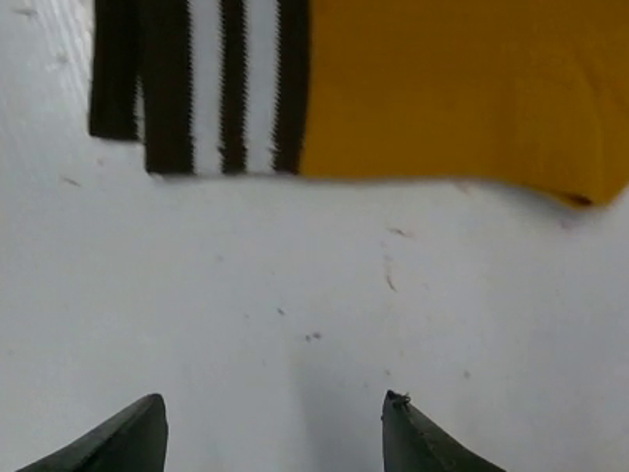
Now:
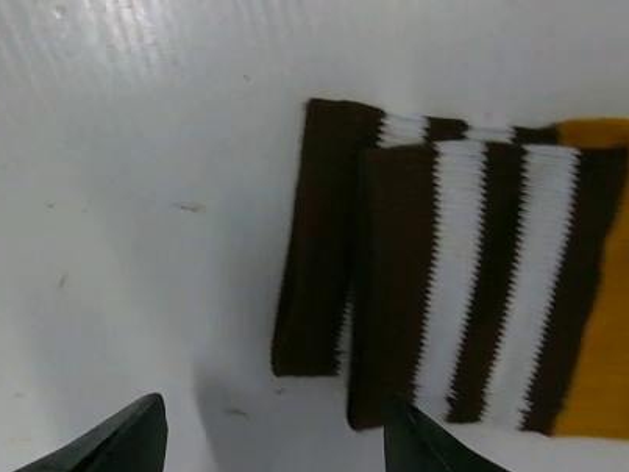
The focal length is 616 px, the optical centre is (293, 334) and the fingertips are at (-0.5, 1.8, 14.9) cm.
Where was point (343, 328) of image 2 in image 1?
[136, 96]
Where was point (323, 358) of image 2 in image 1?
[125, 121]
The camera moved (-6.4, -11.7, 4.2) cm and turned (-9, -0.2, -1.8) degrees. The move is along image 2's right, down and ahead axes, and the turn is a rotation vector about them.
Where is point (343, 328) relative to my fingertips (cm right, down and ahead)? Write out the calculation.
Same point in image 1: (136, 96)
Lens distortion: small
With the camera's turn undone = (136, 96) rotated by (9, 0.2, 1.8) degrees = (136, -29)
Disparity in y = -29 - 328 = -357 px
Pixels from centre = -29 - 334 = -363 px
Depth = (focal length × move down - pixels from centre × move ahead) / disparity = (616 × (-11.7) - (-363) × 4.2) / (-357) = (-7207.2 - (-1524.6)) / (-357) = -5682.6 / (-357) = 15.9 cm
Right of the camera = (x - centre x) × depth / focal length = (343 - 293) × 15.9 / 616 = 1.3 cm
Down from the camera = (y - centre y) × depth / focal length = (328 - 334) × 15.9 / 616 = -0.2 cm
From the fingertips = (right, down, depth) - fingertips = (1.3, -0.2, 15.9) - (-0.5, 1.8, 14.9) = (1.8, -2.0, 1.0) cm
Between the fingers? no
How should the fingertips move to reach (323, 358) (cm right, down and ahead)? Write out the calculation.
Same point in image 1: (125, 121)
Lens distortion: small
With the camera's turn undone = (125, 121) rotated by (9, 0.2, 1.8) degrees = (124, 0)
Disparity in y = 0 - 358 = -358 px
Pixels from centre = 0 - 334 = -334 px
Depth = (focal length × move down - pixels from centre × move ahead) / disparity = (616 × (-11.7) - (-334) × 4.2) / (-358) = (-7207.2 - (-1402.8)) / (-358) = -5804.4 / (-358) = 16.2 cm
Right of the camera = (x - centre x) × depth / focal length = (323 - 293) × 16.2 / 616 = 0.8 cm
Down from the camera = (y - centre y) × depth / focal length = (358 - 334) × 16.2 / 616 = 0.6 cm
From the fingertips = (right, down, depth) - fingertips = (0.8, 0.6, 16.2) - (-0.5, 1.8, 14.9) = (1.3, -1.2, 1.3) cm
Between the fingers? no
